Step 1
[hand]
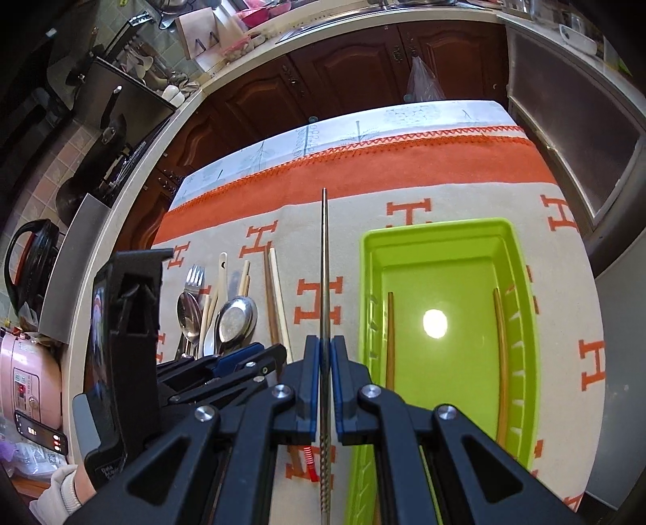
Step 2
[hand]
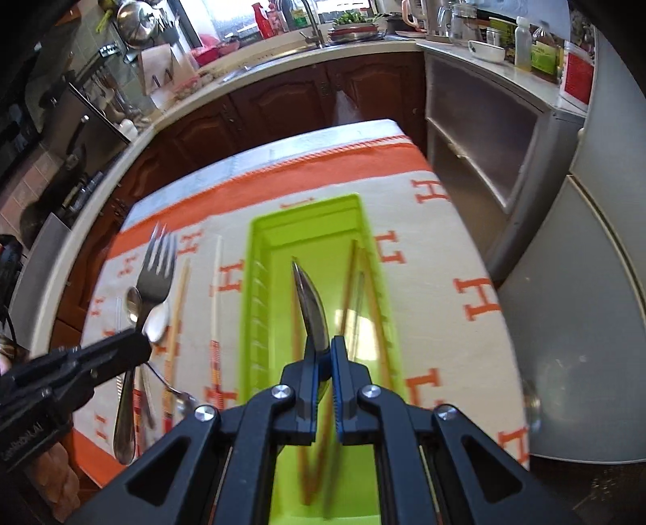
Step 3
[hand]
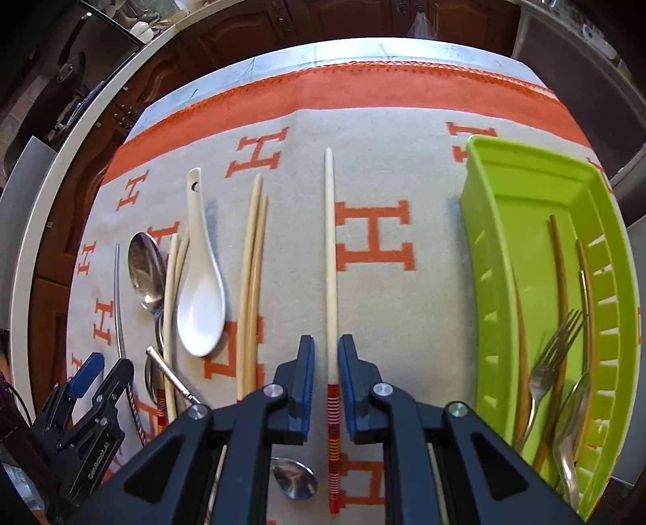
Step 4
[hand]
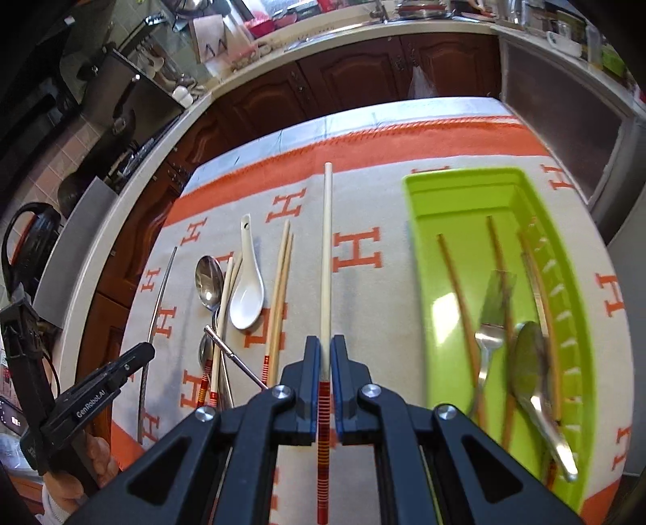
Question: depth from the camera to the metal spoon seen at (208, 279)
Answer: 25.5 cm

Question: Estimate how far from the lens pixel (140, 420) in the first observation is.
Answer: 6.4 cm

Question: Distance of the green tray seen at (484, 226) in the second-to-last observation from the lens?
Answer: 9.7 cm

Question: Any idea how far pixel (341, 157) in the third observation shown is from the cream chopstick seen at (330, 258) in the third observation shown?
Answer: 7.6 cm

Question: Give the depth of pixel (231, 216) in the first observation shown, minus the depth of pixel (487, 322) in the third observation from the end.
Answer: 14.7 cm

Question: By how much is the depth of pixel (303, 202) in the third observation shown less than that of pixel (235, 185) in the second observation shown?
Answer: 22.4 cm

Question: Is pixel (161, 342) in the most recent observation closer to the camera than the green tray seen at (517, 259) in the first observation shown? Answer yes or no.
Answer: no

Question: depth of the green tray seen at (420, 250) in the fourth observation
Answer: 15.1 cm

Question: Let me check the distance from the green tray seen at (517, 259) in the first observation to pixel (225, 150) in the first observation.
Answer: 96.5 cm

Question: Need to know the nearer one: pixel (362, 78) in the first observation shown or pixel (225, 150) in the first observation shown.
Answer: pixel (362, 78) in the first observation shown

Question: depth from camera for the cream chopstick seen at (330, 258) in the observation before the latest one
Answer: 14.1 cm

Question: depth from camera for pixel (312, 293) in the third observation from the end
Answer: 10.3 cm

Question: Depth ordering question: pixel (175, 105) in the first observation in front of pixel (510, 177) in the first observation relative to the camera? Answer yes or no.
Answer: no

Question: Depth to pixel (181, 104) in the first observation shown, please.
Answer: 66.2 cm

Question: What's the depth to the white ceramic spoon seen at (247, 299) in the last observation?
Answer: 24.1 cm

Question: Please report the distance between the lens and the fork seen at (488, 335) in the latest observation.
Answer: 14.4 cm

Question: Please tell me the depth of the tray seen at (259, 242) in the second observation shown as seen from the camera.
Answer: 24.9 cm

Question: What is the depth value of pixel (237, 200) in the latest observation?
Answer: 34.0 cm

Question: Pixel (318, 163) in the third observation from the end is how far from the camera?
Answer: 35.5 cm

